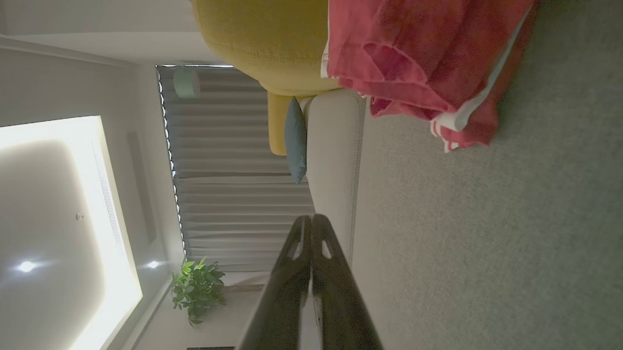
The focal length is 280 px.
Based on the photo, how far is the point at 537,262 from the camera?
0.413ft

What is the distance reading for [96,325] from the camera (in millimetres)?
2673

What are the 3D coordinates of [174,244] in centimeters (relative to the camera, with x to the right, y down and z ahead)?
(-209.7, 105.8, 413.2)

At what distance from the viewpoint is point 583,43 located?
0.365 feet

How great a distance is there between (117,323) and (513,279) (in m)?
4.06

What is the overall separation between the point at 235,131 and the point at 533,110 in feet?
12.76

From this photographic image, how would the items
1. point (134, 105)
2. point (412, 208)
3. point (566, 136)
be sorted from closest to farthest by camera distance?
point (566, 136) < point (412, 208) < point (134, 105)

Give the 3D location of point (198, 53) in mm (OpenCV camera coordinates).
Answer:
(-1024, -1093, 2592)

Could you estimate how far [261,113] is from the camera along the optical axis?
12.384ft

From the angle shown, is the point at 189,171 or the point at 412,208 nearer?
the point at 412,208

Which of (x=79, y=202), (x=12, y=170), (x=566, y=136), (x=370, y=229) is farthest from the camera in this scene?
(x=79, y=202)

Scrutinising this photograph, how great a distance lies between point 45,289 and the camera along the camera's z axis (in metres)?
2.14

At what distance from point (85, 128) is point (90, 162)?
33.7 cm

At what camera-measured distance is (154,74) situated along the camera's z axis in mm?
3543

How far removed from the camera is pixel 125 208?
3.24 metres

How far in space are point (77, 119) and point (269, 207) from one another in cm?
240.6

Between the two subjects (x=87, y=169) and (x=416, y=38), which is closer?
(x=416, y=38)

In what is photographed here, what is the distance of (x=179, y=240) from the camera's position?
4124 millimetres

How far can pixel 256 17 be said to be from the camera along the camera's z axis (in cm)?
49.8

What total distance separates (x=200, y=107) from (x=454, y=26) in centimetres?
397.4

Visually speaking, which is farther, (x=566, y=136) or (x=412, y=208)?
(x=412, y=208)

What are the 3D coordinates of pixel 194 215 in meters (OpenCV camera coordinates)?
(-1.741, 0.603, 4.060)

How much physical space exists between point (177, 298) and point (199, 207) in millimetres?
1284
